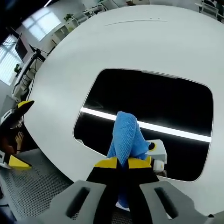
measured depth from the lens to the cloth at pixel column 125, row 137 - 102 mm
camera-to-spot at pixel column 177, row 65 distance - 148 mm
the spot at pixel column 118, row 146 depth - 99 mm
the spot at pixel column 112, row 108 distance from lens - 161 mm
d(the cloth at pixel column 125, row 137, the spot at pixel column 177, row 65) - 175 mm
